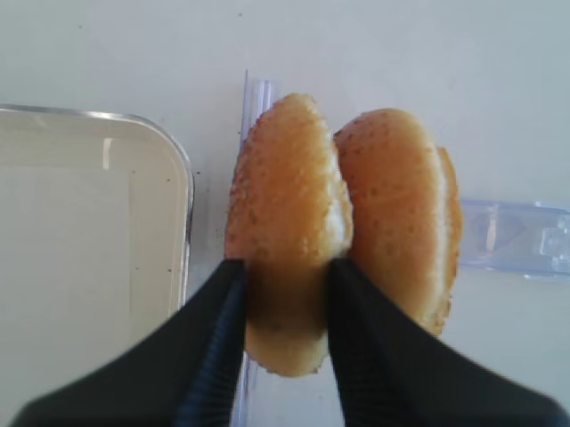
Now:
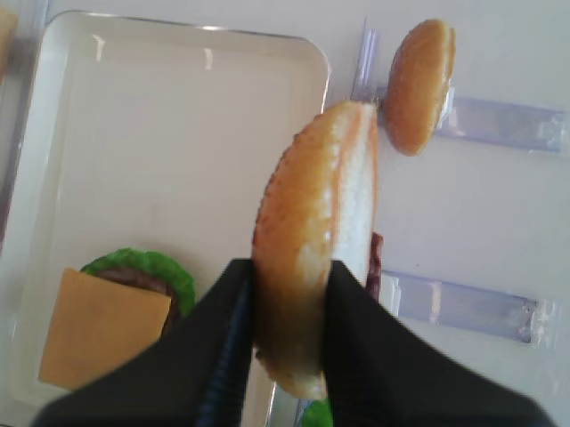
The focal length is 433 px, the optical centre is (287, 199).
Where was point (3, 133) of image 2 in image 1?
out of view
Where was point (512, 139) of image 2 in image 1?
[500, 257]
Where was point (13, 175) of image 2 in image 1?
out of view
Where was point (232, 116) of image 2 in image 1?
[30, 249]
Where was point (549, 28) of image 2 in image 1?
[557, 71]
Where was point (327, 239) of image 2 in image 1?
moved
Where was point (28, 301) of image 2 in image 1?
out of view
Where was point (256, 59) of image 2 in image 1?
[60, 143]
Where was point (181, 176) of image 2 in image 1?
out of view
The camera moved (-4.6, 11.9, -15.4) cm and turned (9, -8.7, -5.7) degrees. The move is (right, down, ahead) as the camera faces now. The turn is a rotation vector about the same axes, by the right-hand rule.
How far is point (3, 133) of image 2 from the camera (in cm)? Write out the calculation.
Same point in image 1: out of view, so can't triangulate
Depth by eye ≈ 39.4 cm
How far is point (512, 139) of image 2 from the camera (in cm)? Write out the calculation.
Same point in image 1: (500, 257)
Lens distortion: small
With the camera's turn undone = (500, 257) rotated by (-9, 8.7, 5.7) degrees = (588, 365)
Shift in y = 365 - 139 = 226 px
Pixels from centre = 365 - 199 = 166 px
Depth = (focal length * move down - pixels from centre * move ahead) / shift = (433 * 11.9 - 166 * (-15.4)) / 226 = (5152.7 - (-2556.4)) / 226 = 7709.1 / 226 = 34.1 cm
